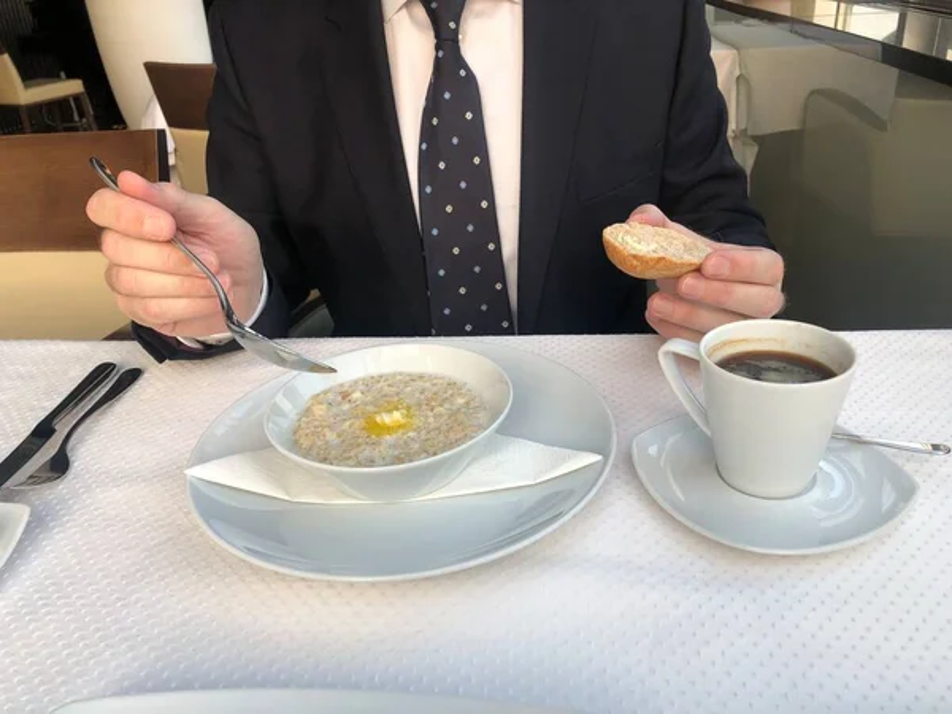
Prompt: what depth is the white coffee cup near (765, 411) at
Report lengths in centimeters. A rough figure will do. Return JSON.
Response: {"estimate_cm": 61}

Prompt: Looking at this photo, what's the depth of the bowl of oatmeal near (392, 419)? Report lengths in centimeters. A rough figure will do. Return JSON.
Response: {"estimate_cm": 70}

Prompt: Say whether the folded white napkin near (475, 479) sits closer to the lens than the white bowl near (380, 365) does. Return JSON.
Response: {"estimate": true}

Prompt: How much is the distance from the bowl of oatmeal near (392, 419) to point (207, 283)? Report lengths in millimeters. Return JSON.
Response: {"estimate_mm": 190}

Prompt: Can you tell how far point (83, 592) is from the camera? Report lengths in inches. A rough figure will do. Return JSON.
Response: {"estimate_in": 24}

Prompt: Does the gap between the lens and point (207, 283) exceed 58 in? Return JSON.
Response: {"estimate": false}

